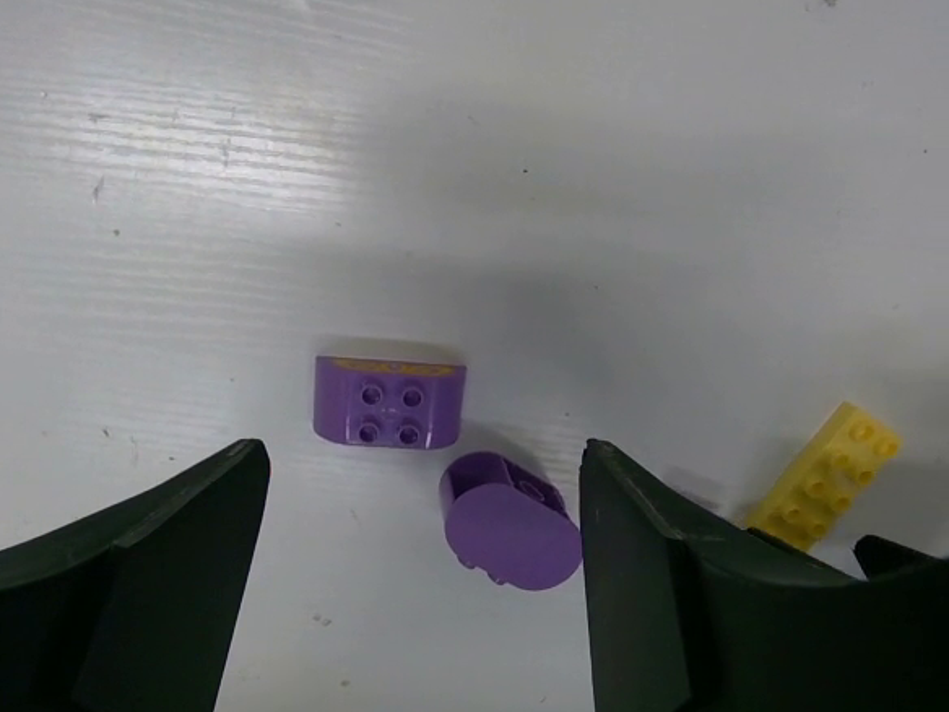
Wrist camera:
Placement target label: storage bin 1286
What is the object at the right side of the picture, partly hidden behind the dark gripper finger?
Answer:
It is a yellow toy building brick with studs.
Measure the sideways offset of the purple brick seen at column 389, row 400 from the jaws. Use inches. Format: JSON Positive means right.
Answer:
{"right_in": -0.4}
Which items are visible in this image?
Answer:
Toy bricks, gripper fingers, white surface
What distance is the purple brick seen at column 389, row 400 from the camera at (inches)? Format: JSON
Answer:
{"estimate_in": 9.9}
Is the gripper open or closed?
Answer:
The gripper is open.
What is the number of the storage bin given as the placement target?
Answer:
The placement target is storage bin 1286.
